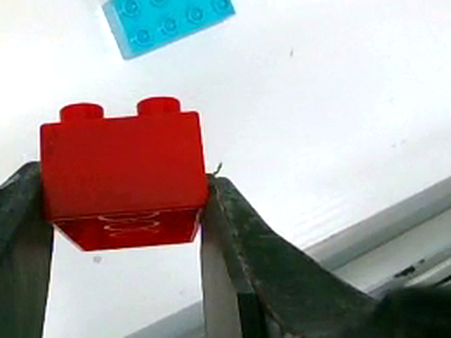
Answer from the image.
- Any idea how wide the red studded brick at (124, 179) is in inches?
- ~1.2 inches
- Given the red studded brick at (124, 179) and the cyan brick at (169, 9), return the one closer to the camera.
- the red studded brick
